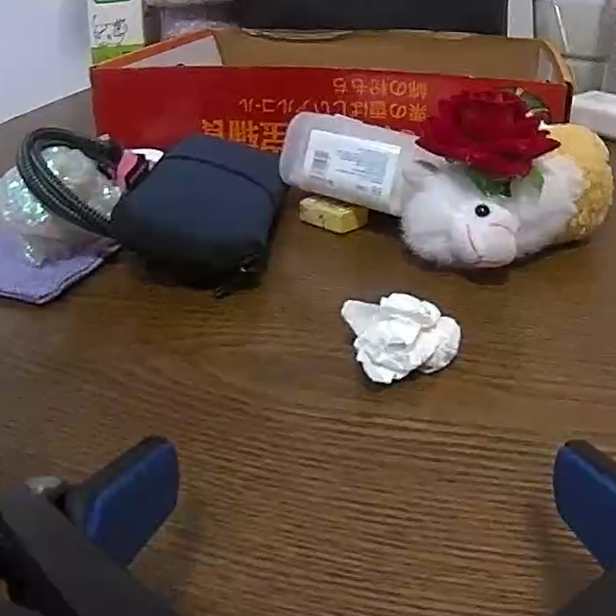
If this photo were printed and then turned round through a half circle, which side would the red rose at pixel (486, 129) be on, left or right?

left

If this photo were flipped horizontally, which side would the red rose at pixel (486, 129) be on, left or right?

left

